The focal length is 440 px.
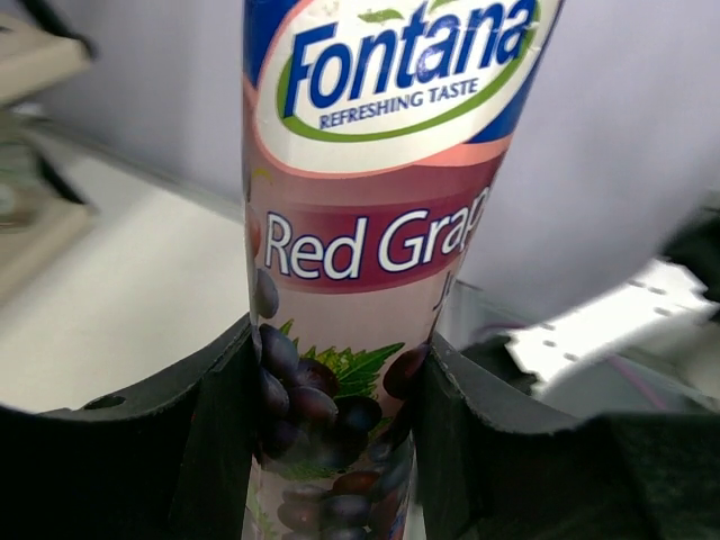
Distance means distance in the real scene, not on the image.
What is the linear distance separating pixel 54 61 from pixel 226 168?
1.039 ft

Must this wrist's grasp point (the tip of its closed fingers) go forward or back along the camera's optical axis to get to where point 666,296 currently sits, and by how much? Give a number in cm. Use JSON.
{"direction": "forward", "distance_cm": 28.1}

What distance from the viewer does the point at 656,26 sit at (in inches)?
18.43

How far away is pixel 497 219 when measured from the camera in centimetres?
65.4

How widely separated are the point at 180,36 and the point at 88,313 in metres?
0.391

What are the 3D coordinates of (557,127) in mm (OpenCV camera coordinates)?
(253, -185, 557)

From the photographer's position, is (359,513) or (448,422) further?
(359,513)

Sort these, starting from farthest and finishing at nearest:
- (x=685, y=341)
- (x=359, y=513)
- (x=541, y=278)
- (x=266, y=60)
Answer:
1. (x=685, y=341)
2. (x=541, y=278)
3. (x=359, y=513)
4. (x=266, y=60)

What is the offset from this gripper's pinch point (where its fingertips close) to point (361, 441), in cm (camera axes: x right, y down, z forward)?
(0.7, 2.7, -3.2)

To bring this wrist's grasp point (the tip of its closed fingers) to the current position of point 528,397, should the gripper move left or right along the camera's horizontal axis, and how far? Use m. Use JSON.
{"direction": "right", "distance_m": 0.038}

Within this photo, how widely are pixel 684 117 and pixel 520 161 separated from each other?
0.612ft

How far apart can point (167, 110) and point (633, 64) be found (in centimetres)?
63.0

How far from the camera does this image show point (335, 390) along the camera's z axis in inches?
4.18

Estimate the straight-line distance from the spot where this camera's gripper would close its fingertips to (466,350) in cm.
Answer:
33.6

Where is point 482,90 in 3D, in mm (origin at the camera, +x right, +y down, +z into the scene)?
(21, -31, 74)

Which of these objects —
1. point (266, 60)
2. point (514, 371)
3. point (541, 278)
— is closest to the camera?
point (266, 60)

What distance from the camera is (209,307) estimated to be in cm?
54.6

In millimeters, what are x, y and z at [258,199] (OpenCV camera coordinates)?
(-20, -15, 89)

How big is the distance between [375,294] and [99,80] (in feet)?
2.471

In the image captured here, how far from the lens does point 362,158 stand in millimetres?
77

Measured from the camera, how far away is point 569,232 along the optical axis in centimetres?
63.9

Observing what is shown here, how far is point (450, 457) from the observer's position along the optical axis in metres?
0.074

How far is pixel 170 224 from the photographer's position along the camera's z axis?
2.044 feet

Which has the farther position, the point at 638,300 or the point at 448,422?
the point at 638,300

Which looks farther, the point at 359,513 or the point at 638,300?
the point at 638,300

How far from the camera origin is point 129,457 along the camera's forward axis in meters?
0.055
